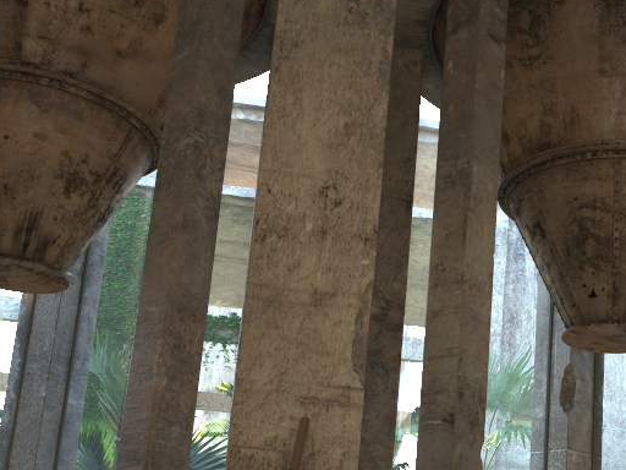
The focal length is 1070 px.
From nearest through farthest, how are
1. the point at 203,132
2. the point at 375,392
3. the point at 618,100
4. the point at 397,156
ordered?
the point at 203,132 < the point at 618,100 < the point at 375,392 < the point at 397,156

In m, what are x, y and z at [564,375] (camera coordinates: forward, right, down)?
(10.93, 2.61, 1.44)

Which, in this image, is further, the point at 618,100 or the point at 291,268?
the point at 618,100

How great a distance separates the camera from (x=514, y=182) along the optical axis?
8.78m

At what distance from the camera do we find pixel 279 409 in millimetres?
5145

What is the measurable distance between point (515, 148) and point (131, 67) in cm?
301

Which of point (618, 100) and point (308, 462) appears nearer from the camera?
point (308, 462)

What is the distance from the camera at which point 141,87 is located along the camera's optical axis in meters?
8.48

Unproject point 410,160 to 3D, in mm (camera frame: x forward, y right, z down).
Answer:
(9534, 855, -639)

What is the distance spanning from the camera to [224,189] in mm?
46194

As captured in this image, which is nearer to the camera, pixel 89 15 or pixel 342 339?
pixel 342 339

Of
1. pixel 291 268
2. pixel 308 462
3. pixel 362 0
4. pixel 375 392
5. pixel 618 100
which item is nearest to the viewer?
pixel 308 462

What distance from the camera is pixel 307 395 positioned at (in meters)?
5.18

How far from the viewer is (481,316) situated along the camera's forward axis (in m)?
6.97

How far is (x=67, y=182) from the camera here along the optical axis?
828cm

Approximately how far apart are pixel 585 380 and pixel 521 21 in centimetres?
424

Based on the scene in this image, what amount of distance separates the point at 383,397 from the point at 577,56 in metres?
3.07

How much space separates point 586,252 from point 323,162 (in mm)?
3395

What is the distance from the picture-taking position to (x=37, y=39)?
8.07 meters

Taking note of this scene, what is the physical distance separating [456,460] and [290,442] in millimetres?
1772

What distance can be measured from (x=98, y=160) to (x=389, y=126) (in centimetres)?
262

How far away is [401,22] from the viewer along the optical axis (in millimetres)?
9580

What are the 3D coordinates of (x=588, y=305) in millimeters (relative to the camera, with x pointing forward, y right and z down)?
(8292, 2161, 541)
